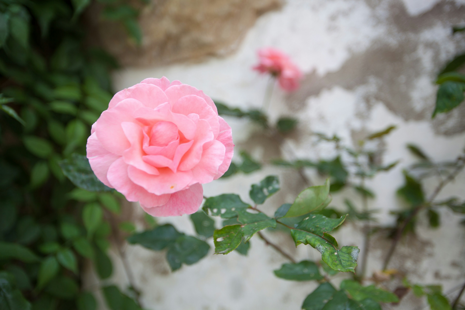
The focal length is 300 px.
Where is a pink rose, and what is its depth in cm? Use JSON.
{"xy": [161, 146], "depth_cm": 18.0}
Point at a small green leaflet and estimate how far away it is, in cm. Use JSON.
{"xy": [326, 241], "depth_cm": 17.7}
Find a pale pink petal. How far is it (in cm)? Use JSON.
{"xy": [160, 180], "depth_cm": 17.4}
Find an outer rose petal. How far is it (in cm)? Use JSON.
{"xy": [132, 187], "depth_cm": 17.4}
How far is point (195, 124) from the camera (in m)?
0.179
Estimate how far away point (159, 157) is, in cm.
17.2
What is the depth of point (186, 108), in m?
0.188
